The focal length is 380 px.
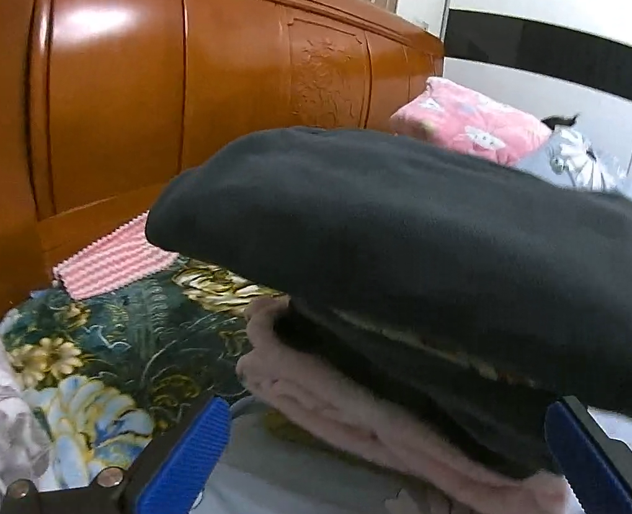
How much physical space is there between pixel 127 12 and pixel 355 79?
719 mm

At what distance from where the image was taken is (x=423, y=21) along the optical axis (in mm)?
1595

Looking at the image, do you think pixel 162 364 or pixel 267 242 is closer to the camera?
pixel 267 242

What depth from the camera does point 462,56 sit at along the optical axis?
1735 mm

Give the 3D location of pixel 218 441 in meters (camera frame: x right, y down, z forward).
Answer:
(-0.031, 0.053, 0.101)

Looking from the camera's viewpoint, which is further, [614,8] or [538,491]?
[614,8]

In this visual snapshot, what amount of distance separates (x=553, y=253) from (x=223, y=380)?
373 millimetres

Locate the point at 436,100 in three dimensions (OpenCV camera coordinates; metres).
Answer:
(0.242, -0.337, 0.731)

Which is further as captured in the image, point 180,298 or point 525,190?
point 180,298

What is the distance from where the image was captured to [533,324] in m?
0.142

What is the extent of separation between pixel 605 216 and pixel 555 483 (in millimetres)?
192

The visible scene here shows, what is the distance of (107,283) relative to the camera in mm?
552

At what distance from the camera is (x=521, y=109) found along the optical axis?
162.3 centimetres

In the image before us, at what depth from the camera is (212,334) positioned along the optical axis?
19.46 inches

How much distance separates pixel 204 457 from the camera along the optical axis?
92 mm

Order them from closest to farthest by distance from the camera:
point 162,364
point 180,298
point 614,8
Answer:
point 162,364 < point 180,298 < point 614,8

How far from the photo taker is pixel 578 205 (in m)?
0.207

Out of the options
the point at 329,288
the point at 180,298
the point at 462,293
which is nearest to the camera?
the point at 462,293

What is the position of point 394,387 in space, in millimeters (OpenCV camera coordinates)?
(54, 92, 255)

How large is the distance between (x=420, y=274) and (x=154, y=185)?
63.5cm

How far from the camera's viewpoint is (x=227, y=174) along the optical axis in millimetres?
236

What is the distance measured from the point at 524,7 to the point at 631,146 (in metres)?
0.896

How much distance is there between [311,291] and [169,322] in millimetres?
375
